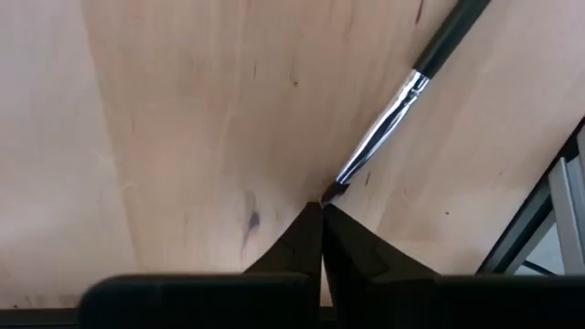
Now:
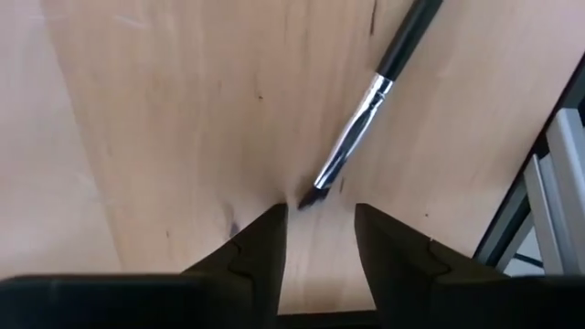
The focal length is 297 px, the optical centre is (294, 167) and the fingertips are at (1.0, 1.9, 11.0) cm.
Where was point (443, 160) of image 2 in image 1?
[471, 158]
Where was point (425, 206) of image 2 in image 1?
[447, 204]
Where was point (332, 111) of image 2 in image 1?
[368, 103]
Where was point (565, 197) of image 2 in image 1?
out of view
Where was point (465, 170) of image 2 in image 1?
[491, 169]
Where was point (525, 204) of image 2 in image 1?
[544, 207]
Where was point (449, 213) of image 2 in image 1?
[469, 212]
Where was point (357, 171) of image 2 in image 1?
[385, 165]
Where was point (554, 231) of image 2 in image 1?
[578, 234]
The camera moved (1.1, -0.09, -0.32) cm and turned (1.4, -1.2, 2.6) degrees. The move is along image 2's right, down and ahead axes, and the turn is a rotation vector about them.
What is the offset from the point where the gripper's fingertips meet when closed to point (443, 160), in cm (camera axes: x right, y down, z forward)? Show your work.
Match in image 1: (471, 158)
Lens distortion: small
Corrected for the turn = (471, 158) rotated by (-1.4, 1.2, -2.6) degrees = (479, 157)
Disparity in x = 479 − 443 = 36 px
Pixels from centre = 479 − 294 = 185 px
Depth = (focal length × move right − pixels from centre × move ahead) ÷ disparity = (297 × 1.1 − 185 × (-0.32)) ÷ 36 = (326.7 − (-59.2)) ÷ 36 = 385.9 ÷ 36 = 10.7 cm
Right of the camera = (x − centre x) × depth ÷ focal length = (443 − 294) × 10.7 ÷ 297 = 5.4 cm
Down from the camera = (y − centre y) × depth ÷ focal length = (160 − 167) × 10.7 ÷ 297 = -0.3 cm
Offset = (right, down, depth) − fingertips = (5.4, -0.3, 10.7) − (1.0, 1.9, 11.0) = (4.4, -2.2, -0.3) cm
Between the fingers? no
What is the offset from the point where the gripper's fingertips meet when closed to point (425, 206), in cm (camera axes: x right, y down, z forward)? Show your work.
Match in image 1: (447, 204)
Lens distortion: small
Corrected for the turn = (447, 204) rotated by (-1.4, 1.2, -2.6) degrees = (457, 205)
Disparity in x = 457 − 425 = 32 px
Pixels from centre = 457 − 294 = 163 px
Depth = (focal length × move right − pixels from centre × move ahead) ÷ disparity = (297 × 1.1 − 163 × (-0.32)) ÷ 32 = (326.7 − (-52.16)) ÷ 32 = 378.86 ÷ 32 = 11.8 cm
Right of the camera = (x − centre x) × depth ÷ focal length = (425 − 294) × 11.8 ÷ 297 = 5.2 cm
Down from the camera = (y − centre y) × depth ÷ focal length = (206 − 167) × 11.8 ÷ 297 = 1.5 cm
Offset = (right, down, depth) − fingertips = (5.2, 1.5, 11.8) − (1.0, 1.9, 11.0) = (4.2, -0.4, 0.8) cm
Between the fingers? maybe
